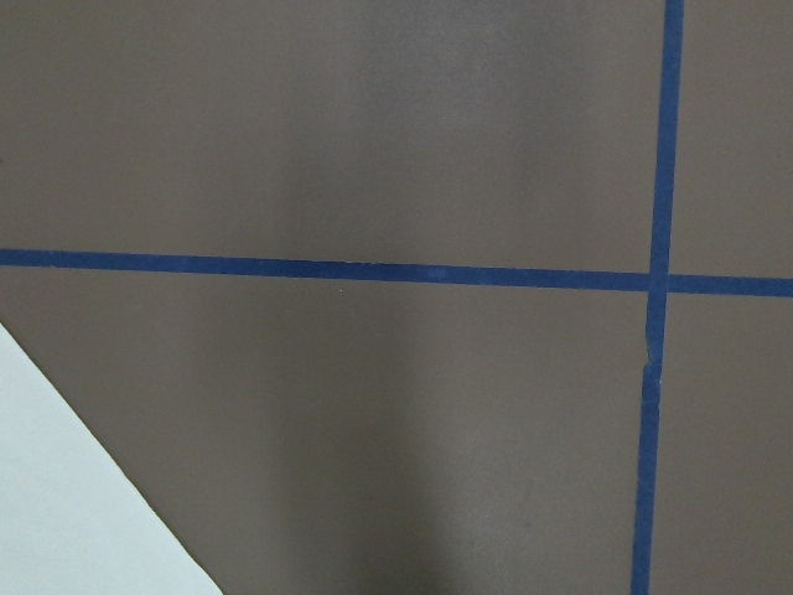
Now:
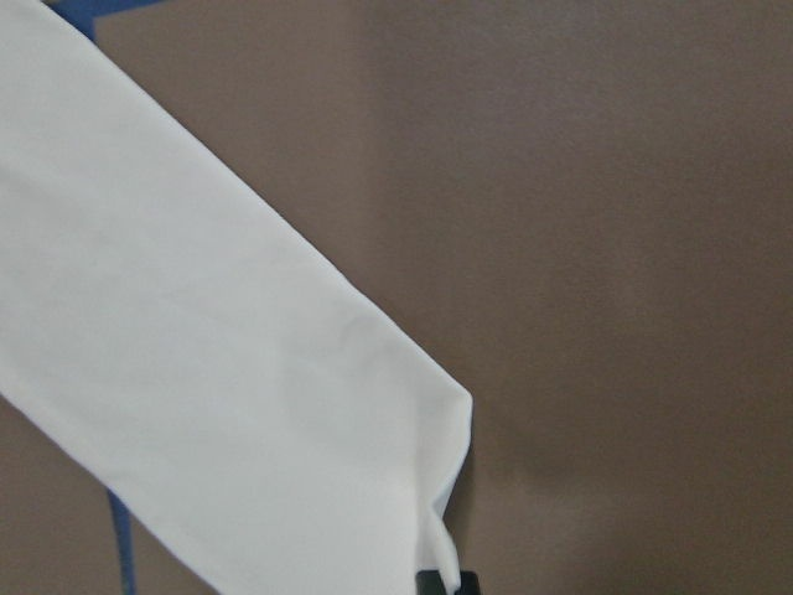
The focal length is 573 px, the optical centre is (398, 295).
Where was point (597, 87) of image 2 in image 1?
[267, 369]
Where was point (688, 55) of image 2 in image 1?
[314, 361]
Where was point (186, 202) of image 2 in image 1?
[14, 390]
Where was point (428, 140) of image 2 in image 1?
[171, 380]
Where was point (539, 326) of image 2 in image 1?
[223, 496]
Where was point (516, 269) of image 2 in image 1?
[213, 462]
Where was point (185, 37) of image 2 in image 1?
[23, 283]
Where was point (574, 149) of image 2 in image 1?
[251, 401]
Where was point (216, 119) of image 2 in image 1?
[39, 340]
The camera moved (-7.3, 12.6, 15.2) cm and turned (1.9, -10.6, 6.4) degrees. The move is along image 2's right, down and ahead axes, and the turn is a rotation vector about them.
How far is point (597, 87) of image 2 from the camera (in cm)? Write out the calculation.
In image 1: (267, 369)
Lens distortion: small
Without the rotation = (267, 369) rotated by (-1.9, 10.6, -6.4) degrees = (384, 395)
Shift in y = 395 - 87 = 308 px
Pixels from centre = 395 - 295 = 100 px
Depth = (focal length * move down - pixels from centre * move ahead) / shift = (573 * 12.6 - 100 * 15.2) / 308 = (7219.8 - 1520) / 308 = 5699.8 / 308 = 18.5 cm
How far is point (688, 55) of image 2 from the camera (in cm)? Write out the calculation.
In image 1: (314, 361)
Lens distortion: small
Without the rotation = (314, 361) rotated by (-1.9, 10.6, -6.4) degrees = (429, 383)
Shift in y = 383 - 55 = 328 px
Pixels from centre = 383 - 295 = 88 px
Depth = (focal length * move down - pixels from centre * move ahead) / shift = (573 * 12.6 - 88 * 15.2) / 328 = (7219.8 - 1337.6) / 328 = 5882.2 / 328 = 17.9 cm
